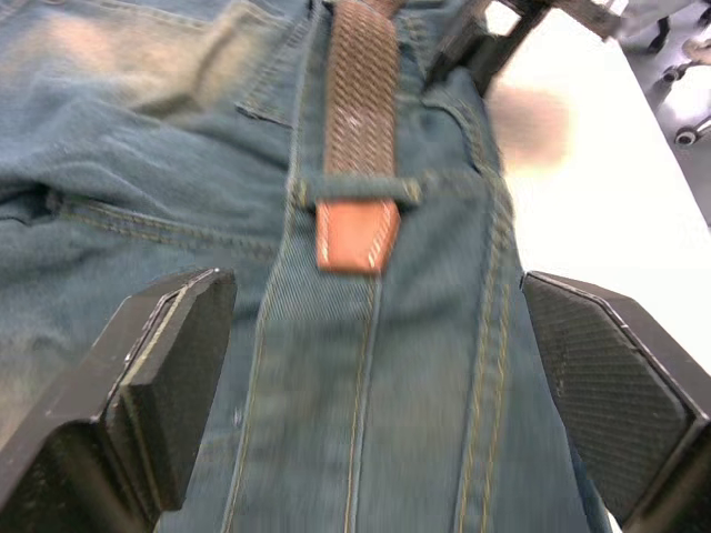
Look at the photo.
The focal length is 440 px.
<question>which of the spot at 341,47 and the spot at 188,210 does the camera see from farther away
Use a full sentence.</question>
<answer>Ranking the spot at 341,47 and the spot at 188,210 by depth, the farther comes out as the spot at 341,47.</answer>
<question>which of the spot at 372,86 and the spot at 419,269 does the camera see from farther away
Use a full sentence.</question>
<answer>Ranking the spot at 372,86 and the spot at 419,269 by depth, the farther comes out as the spot at 372,86.</answer>
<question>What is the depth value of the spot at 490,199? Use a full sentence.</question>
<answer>As far as I can tell, the spot at 490,199 is 20.9 cm from the camera.</answer>
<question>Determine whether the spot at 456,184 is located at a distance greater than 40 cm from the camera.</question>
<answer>no</answer>
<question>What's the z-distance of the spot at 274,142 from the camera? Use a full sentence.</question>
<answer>The distance from the camera to the spot at 274,142 is 22.3 cm.</answer>
